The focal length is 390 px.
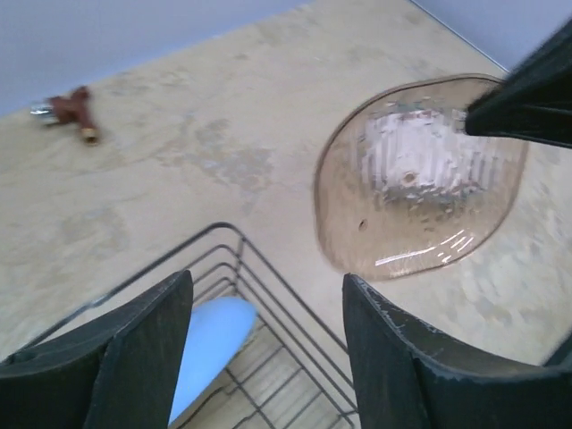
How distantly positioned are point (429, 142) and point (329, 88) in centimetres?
44.5

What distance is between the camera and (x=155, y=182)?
1.731ft

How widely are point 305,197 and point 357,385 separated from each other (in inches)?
16.86

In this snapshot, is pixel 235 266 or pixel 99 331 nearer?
pixel 99 331

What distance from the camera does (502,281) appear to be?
1.647ft

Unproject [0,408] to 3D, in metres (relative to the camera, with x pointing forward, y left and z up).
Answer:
(0.048, 0.036, -0.025)

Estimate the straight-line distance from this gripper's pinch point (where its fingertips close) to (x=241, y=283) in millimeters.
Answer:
329

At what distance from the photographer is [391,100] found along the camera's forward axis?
0.223 meters

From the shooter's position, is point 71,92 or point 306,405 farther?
point 71,92

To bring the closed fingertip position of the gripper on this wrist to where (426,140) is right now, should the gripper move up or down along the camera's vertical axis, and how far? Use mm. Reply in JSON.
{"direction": "up", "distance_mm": 71}

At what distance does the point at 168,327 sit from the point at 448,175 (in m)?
0.208

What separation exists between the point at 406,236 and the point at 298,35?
56.8 centimetres

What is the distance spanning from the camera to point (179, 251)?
1.578 feet

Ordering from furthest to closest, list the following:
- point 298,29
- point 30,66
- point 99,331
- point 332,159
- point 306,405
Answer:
point 298,29 > point 30,66 > point 306,405 > point 332,159 > point 99,331

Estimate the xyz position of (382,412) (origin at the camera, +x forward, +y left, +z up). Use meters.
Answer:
(0.089, -0.022, -0.046)

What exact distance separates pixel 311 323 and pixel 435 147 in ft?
0.905

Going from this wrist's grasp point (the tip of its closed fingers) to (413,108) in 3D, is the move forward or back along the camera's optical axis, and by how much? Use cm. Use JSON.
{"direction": "forward", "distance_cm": 7.9}

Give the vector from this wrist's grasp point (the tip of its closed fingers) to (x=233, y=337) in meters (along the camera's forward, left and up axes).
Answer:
(0.128, 0.030, -0.063)

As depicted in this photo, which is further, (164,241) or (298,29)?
(298,29)

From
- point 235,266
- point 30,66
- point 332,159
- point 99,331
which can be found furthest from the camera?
point 30,66

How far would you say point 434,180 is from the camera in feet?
0.838

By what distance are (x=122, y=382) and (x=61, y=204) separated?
490 mm

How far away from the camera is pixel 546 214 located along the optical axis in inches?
22.19

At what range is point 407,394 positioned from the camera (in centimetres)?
7.1

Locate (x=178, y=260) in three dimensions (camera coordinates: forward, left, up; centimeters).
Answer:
(47.5, 13.3, -5.7)

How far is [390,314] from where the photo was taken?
3.91 inches

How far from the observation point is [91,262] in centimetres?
46.3
